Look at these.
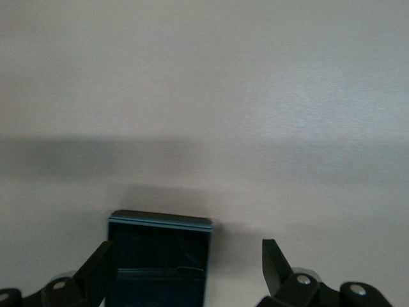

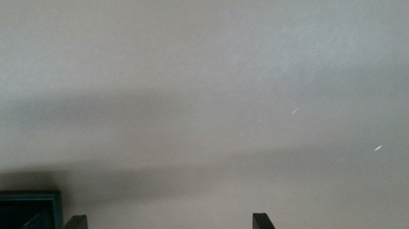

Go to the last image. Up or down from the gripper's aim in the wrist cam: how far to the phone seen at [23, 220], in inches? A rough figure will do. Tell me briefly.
Should be 2 inches down.
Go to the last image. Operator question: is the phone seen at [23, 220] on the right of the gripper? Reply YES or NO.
NO
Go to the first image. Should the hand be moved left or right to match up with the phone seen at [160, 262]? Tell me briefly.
Left.
